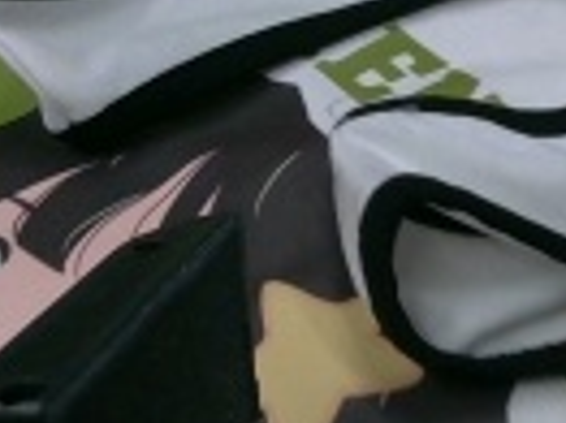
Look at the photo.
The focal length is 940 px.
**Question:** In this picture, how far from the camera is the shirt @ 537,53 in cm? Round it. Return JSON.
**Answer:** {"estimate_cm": 21}

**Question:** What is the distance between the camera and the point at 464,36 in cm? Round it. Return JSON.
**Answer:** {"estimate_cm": 22}

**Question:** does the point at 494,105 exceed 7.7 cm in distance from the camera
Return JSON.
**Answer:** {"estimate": true}

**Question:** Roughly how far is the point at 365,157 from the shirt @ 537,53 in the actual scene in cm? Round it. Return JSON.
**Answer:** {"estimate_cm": 6}

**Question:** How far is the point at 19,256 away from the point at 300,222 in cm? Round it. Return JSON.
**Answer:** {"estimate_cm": 5}

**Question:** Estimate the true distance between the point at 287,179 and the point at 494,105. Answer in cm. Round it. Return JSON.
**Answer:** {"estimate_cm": 5}

